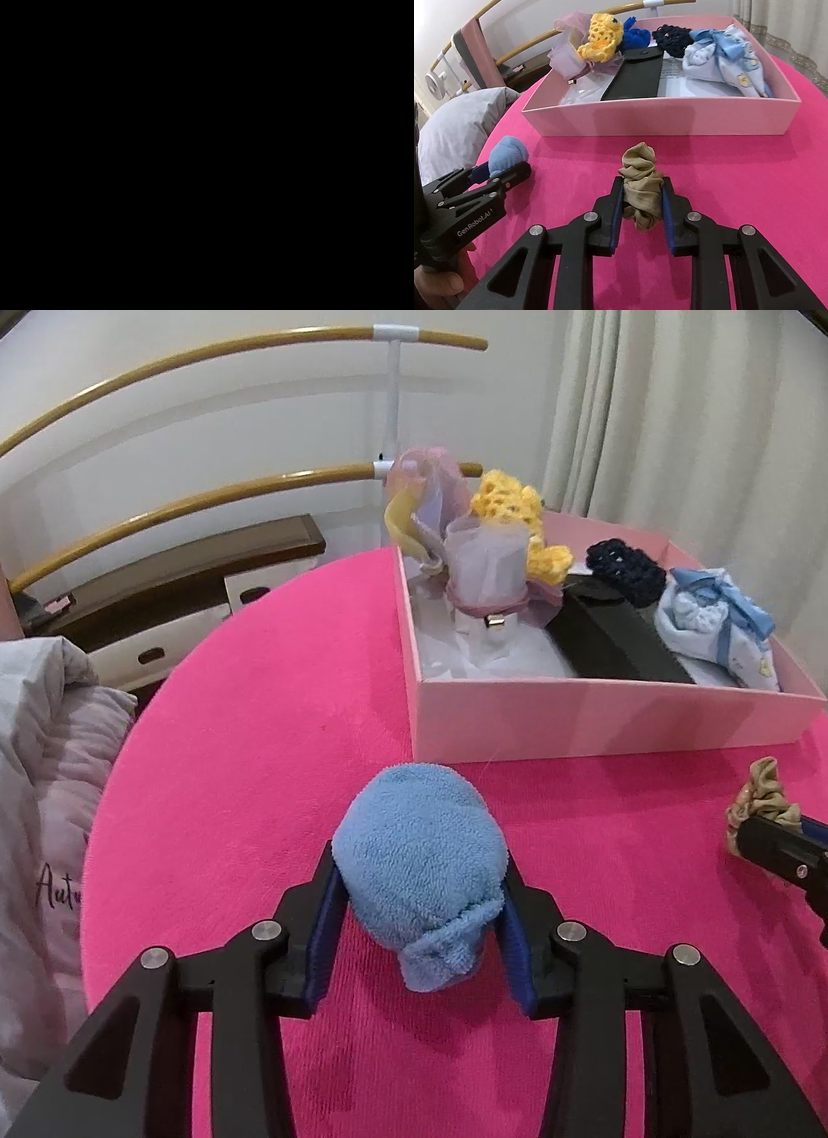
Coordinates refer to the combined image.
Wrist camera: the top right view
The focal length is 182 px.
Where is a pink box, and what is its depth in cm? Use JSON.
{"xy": [660, 120], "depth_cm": 15.5}
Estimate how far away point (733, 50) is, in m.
0.136
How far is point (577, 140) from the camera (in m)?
0.192
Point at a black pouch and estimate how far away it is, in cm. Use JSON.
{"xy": [636, 79], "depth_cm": 18.5}
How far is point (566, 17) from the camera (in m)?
0.206
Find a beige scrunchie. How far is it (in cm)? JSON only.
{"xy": [641, 182], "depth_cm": 10.4}
